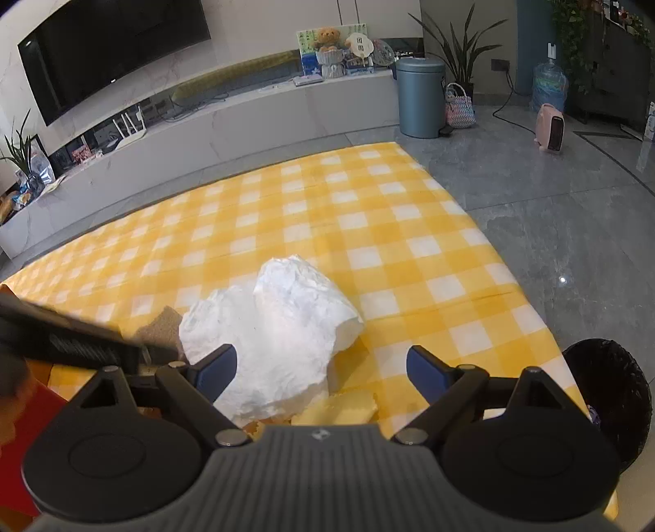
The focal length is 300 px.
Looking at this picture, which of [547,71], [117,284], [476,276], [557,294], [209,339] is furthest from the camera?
[547,71]

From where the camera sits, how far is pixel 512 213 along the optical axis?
919mm

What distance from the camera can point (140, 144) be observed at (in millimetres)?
1345

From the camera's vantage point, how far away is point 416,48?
141.0cm

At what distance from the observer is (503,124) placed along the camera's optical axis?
1.46 metres

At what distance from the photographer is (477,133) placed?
1386 mm

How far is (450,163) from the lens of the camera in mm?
1184

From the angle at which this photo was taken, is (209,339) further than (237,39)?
No

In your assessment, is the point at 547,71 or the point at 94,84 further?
the point at 547,71

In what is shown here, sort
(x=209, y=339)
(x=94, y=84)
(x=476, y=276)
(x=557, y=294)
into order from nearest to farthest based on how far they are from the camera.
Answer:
(x=209, y=339)
(x=476, y=276)
(x=557, y=294)
(x=94, y=84)

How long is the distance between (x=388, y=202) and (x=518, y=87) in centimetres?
227.1

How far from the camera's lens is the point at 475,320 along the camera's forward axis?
230mm

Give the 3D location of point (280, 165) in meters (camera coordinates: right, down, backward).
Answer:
(-0.069, -0.179, -0.470)

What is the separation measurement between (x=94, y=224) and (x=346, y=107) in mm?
1585

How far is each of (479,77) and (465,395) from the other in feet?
7.53

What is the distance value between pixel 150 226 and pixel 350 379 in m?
0.39

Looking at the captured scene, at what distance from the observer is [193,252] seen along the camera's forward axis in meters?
0.35

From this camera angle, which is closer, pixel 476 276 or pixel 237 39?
pixel 476 276

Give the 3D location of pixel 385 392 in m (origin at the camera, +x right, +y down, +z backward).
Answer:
(0.045, 0.084, -0.207)

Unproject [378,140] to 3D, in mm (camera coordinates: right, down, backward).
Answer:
(278, -683, -1420)

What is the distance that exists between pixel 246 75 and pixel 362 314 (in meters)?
1.75

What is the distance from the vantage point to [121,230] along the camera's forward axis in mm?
439

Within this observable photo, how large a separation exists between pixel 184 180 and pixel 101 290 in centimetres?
135.6
